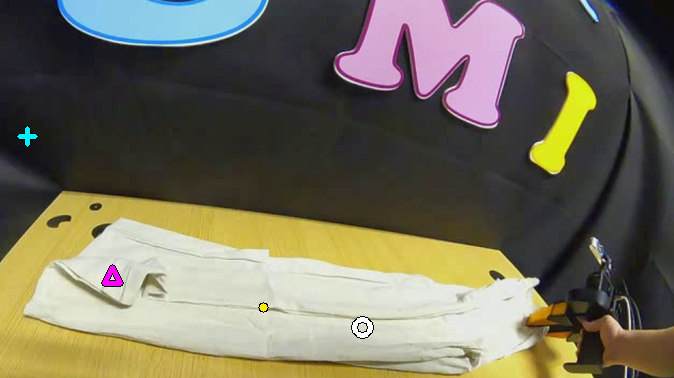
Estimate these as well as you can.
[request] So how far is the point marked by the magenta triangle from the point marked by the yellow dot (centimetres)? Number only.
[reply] 20.1
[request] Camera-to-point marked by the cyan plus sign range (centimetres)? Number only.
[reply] 39.3
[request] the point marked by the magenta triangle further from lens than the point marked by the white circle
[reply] no
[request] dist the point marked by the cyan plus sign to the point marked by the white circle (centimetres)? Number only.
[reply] 63.1
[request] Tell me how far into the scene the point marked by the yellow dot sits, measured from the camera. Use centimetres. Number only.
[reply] 41.2
